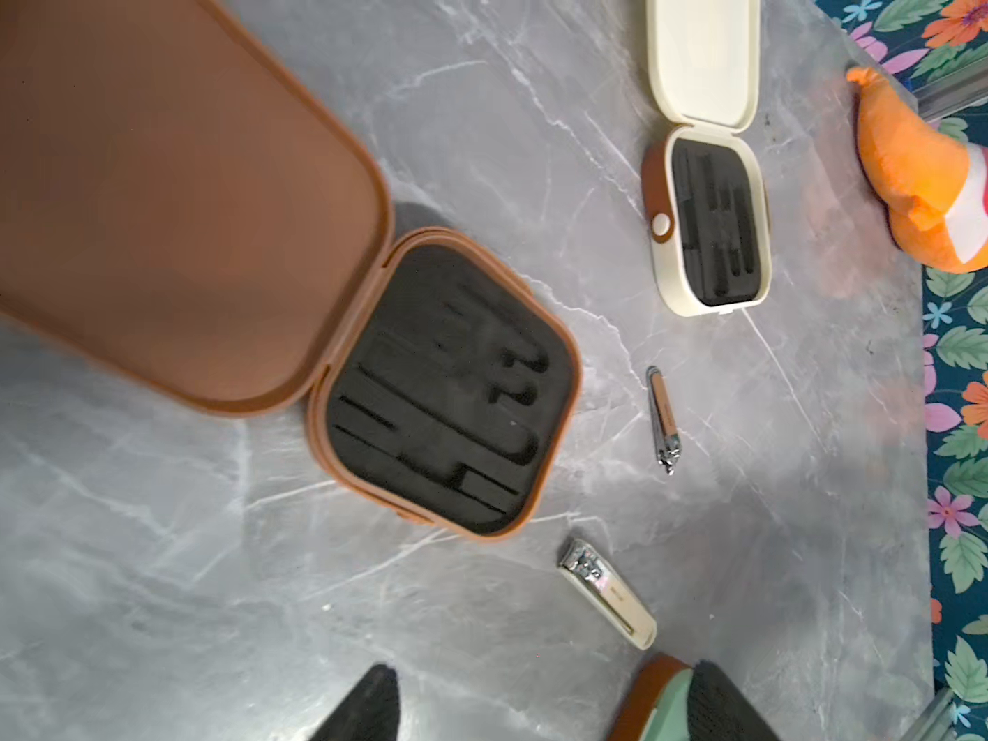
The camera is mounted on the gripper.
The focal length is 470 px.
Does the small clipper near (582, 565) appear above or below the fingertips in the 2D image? Above.
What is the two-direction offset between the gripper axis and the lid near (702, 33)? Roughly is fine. Right by 9 centimetres, up by 16 centimetres.
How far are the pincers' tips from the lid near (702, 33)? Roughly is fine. 34 centimetres.
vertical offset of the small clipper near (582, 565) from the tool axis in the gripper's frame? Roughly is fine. Down by 9 centimetres.
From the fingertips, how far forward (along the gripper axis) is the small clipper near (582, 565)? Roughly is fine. 12 centimetres.
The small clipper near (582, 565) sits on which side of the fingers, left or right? Right.
